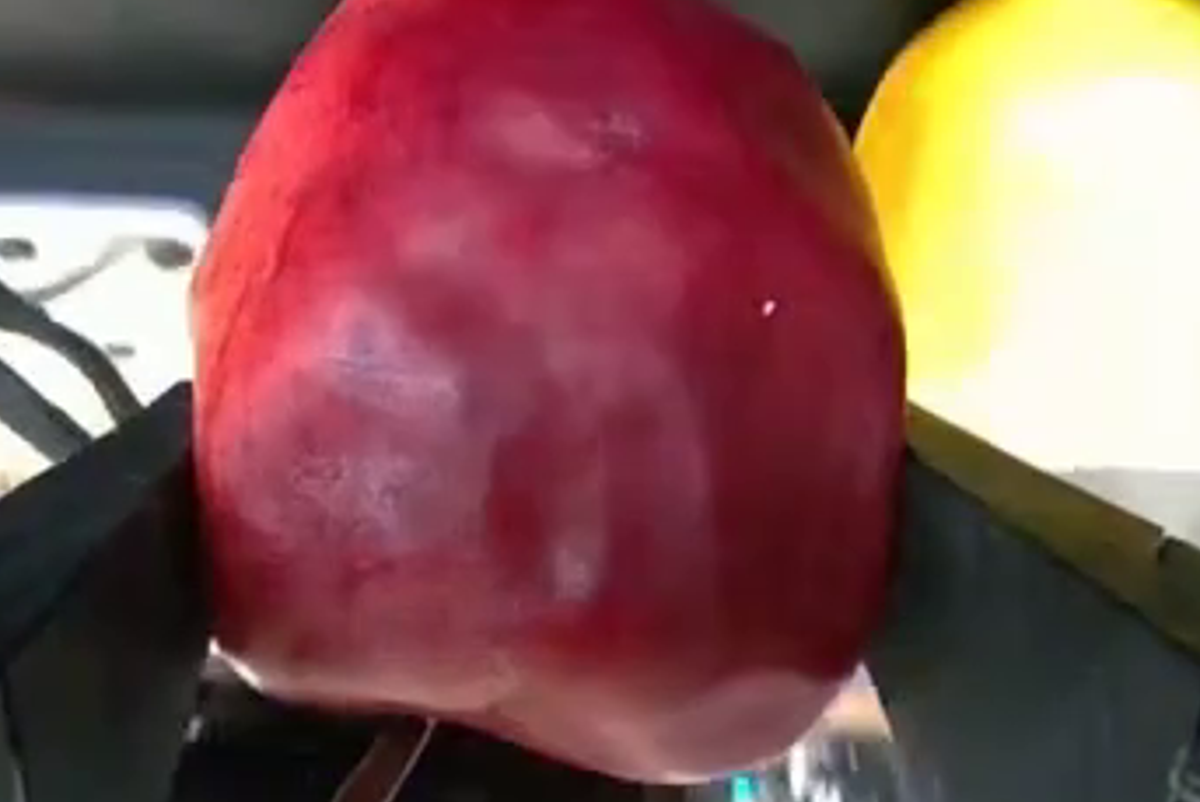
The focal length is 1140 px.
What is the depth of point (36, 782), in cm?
6.2
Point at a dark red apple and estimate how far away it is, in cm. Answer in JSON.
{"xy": [533, 453], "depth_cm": 7.9}
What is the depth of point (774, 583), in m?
0.08
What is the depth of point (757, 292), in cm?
8.2
